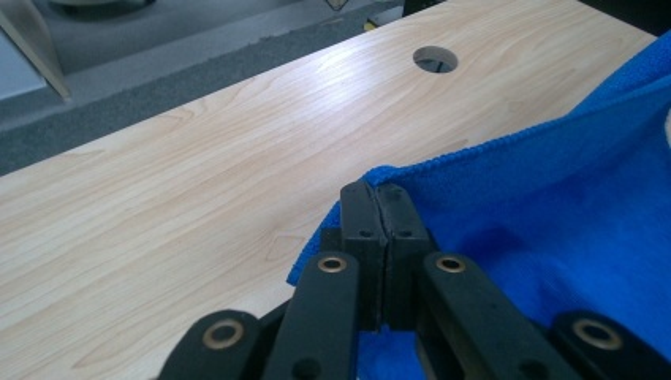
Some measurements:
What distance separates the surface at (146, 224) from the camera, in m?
about 0.256 meters

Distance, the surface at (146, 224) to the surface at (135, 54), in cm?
about 135.8 centimeters

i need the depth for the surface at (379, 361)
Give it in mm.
about 204 millimeters

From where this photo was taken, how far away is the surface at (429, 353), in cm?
about 7.0 centimeters

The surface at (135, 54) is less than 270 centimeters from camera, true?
yep

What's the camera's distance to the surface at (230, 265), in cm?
about 23.9 centimeters

